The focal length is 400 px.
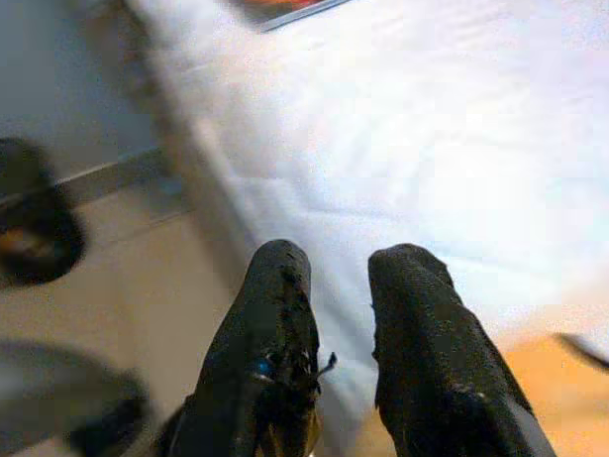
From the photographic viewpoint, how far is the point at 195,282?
36.09 inches

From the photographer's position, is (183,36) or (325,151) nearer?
(325,151)

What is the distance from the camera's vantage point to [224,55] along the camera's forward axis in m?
0.465

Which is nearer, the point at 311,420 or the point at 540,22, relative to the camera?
the point at 311,420

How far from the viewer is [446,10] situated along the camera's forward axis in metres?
0.446

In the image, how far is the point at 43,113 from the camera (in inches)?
35.65

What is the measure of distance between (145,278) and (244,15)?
654 mm

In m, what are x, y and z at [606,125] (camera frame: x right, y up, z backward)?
(0.244, 0.083, -0.321)

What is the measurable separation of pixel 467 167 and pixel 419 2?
10.39 inches

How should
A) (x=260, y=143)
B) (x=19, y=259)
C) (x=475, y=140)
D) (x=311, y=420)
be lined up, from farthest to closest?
(x=19, y=259) → (x=260, y=143) → (x=475, y=140) → (x=311, y=420)

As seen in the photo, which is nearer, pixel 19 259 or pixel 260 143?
pixel 260 143

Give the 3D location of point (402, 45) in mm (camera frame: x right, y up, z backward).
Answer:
(101, 190, -411)

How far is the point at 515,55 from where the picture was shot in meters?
0.389

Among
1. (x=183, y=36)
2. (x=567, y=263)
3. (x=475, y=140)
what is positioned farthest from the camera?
(x=183, y=36)

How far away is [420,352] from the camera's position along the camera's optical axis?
6.5 cm

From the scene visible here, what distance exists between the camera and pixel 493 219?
27.6 centimetres

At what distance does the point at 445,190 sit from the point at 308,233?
112mm

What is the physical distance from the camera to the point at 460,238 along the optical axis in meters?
0.273

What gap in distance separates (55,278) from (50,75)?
1.495ft

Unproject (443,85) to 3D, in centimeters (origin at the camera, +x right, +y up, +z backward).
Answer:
(12.8, 13.2, -36.7)

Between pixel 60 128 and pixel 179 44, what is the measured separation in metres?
0.568

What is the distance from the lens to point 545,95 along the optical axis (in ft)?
1.144

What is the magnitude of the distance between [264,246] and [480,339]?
0.051 meters
